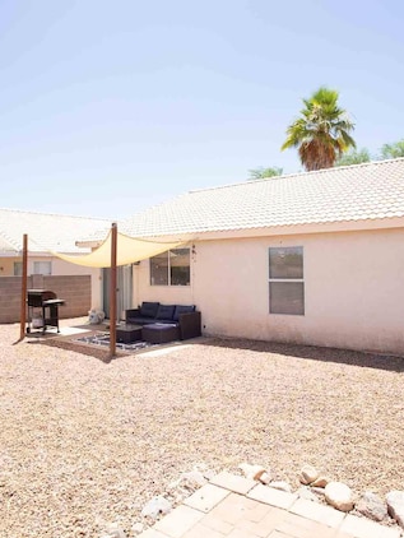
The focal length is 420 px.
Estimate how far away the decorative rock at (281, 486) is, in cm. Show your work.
Endpoints: (268, 483), (292, 489)
Real size ≈ 20.9 cm
Apparent size = √((292 − 268)² + (489 − 483)²) = 25 px
Distance from the camera = focal length × real size ÷ apparent size = 420 × 20.9 ÷ 25 = 351.1 cm
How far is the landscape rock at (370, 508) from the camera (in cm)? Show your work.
Endpoints: (355, 506), (387, 506)
Real size ≈ 24.0 cm
Apparent size = 387 − 355 = 32 px
Distance from the camera = focal length × real size ÷ apparent size = 420 × 24.0 ÷ 32 = 315.0 cm
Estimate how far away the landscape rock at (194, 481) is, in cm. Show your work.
Endpoints: (180, 480), (207, 480)
Real size ≈ 23.4 cm
Apparent size = 207 − 180 = 27 px
Distance from the camera = focal length × real size ÷ apparent size = 420 × 23.4 ÷ 27 = 364.0 cm
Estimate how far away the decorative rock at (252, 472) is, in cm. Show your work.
Endpoints: (239, 465), (265, 472)
Real size ≈ 24.8 cm
Apparent size = √((265 − 239)² + (472 − 465)²) = 27 px
Distance from the camera = focal length × real size ÷ apparent size = 420 × 24.8 ÷ 27 = 385.8 cm
